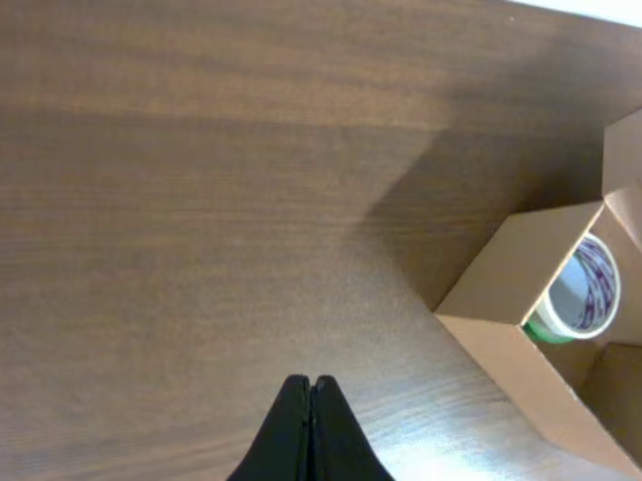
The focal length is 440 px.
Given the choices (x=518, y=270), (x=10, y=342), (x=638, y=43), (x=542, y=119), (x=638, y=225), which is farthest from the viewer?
(x=638, y=43)

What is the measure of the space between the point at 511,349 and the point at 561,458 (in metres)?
0.198

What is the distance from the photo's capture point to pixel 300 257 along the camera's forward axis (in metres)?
0.360

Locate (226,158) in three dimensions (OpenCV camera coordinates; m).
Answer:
(-0.075, -0.065, 0.345)

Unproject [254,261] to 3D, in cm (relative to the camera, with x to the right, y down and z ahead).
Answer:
(-5.3, 1.6, 34.6)

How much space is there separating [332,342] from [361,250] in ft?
0.271

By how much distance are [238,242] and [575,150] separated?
390mm

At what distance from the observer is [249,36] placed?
1.186ft

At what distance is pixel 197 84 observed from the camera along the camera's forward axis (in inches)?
13.48

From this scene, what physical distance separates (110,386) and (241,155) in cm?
19.7

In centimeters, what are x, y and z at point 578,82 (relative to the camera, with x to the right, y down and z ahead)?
(29.4, -18.1, 49.5)

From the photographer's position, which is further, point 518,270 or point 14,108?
point 518,270

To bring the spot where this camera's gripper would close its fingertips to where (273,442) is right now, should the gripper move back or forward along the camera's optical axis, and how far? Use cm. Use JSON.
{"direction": "back", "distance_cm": 3.1}

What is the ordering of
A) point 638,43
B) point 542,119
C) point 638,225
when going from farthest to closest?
1. point 638,43
2. point 542,119
3. point 638,225

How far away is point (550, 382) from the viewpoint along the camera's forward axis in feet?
1.081

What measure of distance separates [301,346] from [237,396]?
6.2 centimetres

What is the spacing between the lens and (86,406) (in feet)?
0.965

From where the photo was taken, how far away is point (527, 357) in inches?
12.85

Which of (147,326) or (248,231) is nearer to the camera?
(147,326)

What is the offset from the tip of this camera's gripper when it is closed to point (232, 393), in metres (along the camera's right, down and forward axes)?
(-0.066, 0.083, 0.234)

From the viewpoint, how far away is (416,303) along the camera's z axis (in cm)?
39.4

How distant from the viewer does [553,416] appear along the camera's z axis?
37.5cm

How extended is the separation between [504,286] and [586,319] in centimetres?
7.9

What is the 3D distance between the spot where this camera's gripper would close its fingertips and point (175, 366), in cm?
25.2

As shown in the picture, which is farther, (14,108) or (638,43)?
(638,43)

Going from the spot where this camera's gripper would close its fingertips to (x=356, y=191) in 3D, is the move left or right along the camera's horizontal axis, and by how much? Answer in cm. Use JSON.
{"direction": "right", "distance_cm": 3.3}

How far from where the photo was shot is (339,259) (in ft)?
1.219
